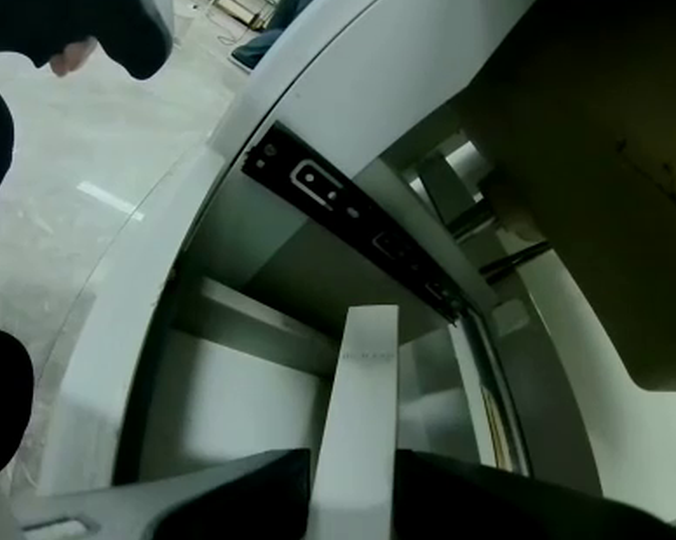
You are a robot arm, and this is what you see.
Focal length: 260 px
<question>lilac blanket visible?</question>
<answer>no</answer>
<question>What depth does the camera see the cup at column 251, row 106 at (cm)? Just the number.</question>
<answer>cup not found</answer>
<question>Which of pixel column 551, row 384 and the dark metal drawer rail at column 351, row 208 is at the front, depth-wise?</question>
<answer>dark metal drawer rail at column 351, row 208</answer>
